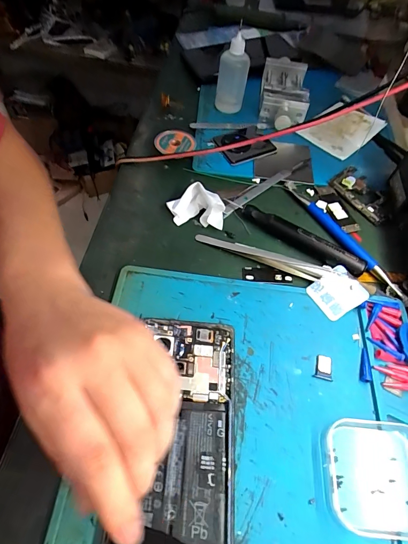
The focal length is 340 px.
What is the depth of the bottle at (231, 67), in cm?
40.9
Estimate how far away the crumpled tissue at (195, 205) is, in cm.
32.1
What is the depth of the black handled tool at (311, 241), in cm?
31.3
